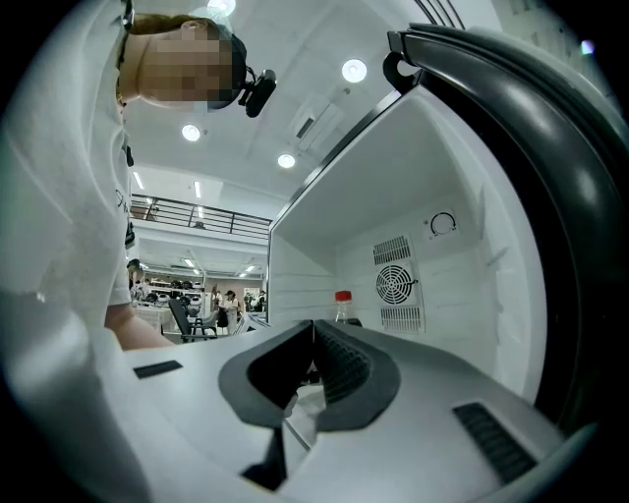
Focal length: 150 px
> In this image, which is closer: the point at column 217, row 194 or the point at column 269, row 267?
the point at column 269, row 267
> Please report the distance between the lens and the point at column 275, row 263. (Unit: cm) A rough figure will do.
about 35 cm
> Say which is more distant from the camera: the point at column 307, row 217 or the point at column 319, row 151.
the point at column 319, row 151
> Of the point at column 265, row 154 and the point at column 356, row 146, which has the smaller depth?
the point at column 356, row 146
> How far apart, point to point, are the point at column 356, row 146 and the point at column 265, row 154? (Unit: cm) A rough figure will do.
about 446 cm
